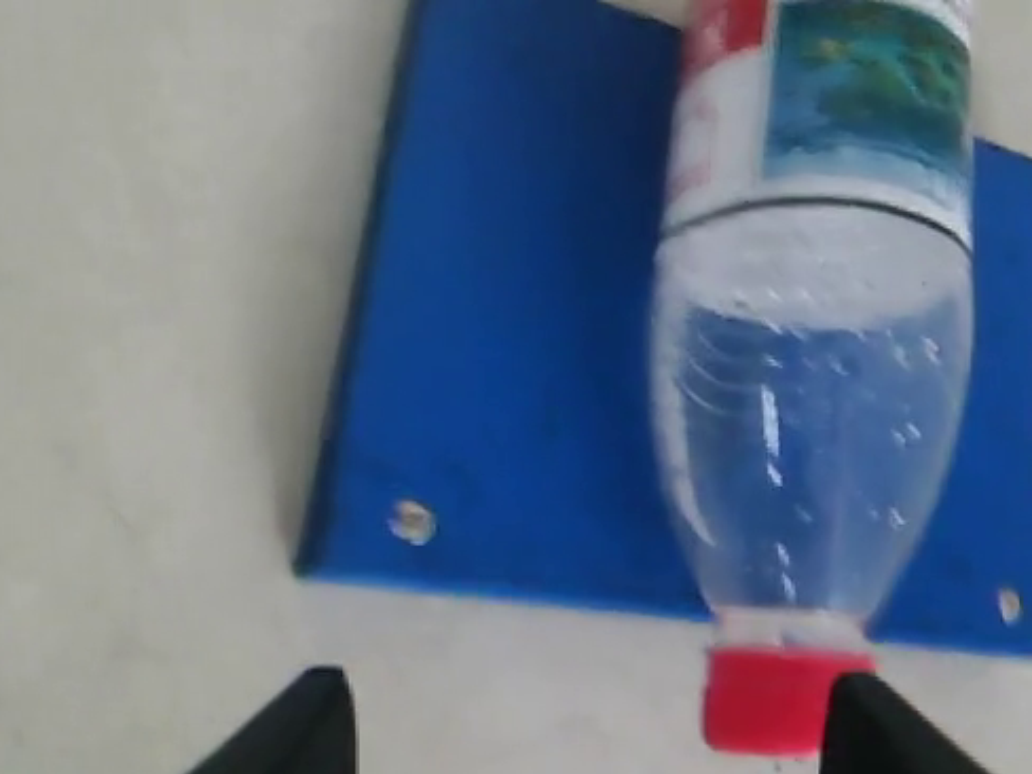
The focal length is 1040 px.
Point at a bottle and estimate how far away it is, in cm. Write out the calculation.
Location: (813, 337)
Edge pixels: (652, 377), (967, 377)
Size in the image = 967 − 652 = 315 px
True size ≈ 6.1 cm
Distance from the camera = focal length × true size / size in the image = 1040 × 6.1 / 315 = 20.1 cm
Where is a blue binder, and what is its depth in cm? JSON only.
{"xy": [489, 402], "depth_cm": 21.9}
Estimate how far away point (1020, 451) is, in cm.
27.9
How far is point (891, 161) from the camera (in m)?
0.195
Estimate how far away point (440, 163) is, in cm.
22.6
